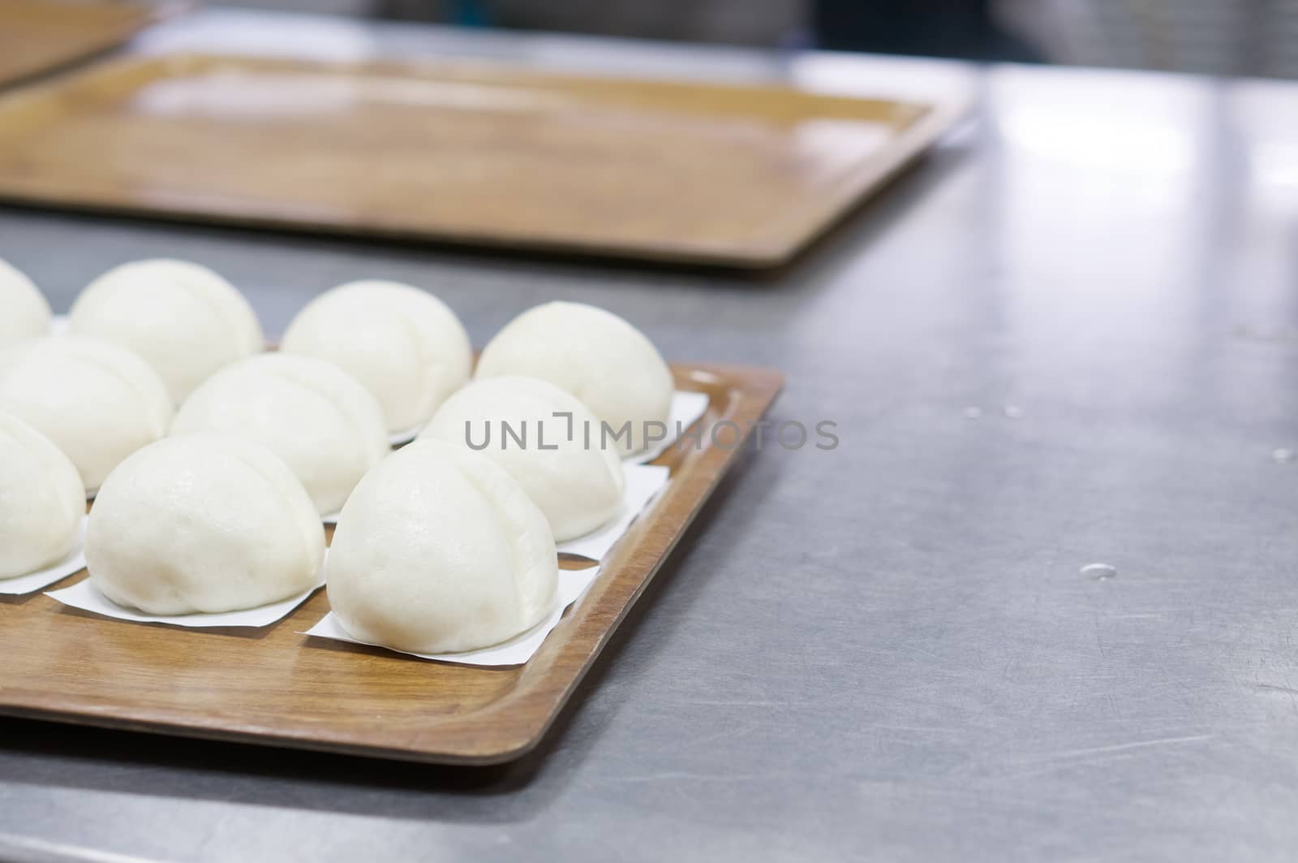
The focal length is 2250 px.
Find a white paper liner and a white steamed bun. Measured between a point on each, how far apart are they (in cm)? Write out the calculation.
White paper liner: at (500, 650), depth ≈ 65.9 cm
White steamed bun: at (203, 528), depth ≈ 67.5 cm
Difference across the image ≈ 9.7 cm
Depth difference = 67.5 − 65.9 = 1.6 cm
Distance = √(difference across the image² + depth difference²) = √(9.7² + 1.6²) = 9.8 cm
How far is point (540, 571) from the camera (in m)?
0.676
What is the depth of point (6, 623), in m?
0.674
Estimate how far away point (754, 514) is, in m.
0.781
